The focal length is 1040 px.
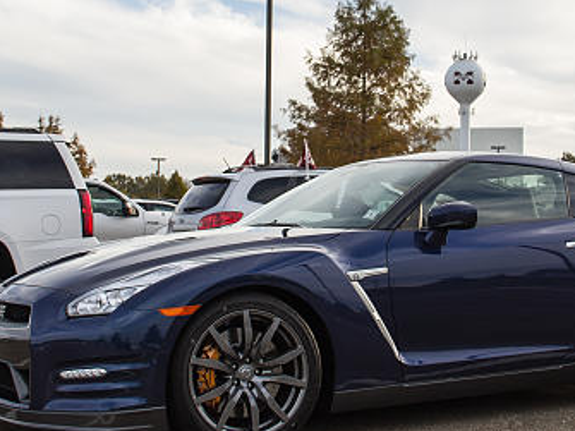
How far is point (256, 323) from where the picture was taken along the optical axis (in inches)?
182

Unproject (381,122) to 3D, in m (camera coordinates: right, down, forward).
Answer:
(3.17, -3.11, 34.73)

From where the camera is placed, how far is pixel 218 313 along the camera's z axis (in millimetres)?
4556

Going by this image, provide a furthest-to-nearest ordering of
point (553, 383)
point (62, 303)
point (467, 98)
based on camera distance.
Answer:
1. point (467, 98)
2. point (553, 383)
3. point (62, 303)

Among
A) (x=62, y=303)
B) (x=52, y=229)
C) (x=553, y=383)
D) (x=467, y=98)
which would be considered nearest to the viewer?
(x=62, y=303)

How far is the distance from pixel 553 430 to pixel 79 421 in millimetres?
2247

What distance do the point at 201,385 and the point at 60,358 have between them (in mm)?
606

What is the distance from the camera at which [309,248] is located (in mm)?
4861

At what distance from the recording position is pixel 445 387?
503 centimetres

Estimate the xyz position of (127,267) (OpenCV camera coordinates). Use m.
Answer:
(-0.71, 0.23, 4.68)

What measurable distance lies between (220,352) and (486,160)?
1.94 m

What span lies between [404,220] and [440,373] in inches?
29.9

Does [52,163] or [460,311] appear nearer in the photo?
[460,311]

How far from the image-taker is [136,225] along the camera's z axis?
18.4m

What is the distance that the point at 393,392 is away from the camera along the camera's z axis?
490 cm

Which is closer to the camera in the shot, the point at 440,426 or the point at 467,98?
the point at 440,426

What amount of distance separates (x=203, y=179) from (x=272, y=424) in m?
7.63

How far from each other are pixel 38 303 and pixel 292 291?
3.66 feet

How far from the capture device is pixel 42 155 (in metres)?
8.66

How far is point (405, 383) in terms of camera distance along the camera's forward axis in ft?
16.1

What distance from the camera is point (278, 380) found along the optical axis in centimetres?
463

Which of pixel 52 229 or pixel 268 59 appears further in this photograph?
pixel 268 59

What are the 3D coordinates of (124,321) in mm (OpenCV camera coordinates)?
(-686, 447, 4439)
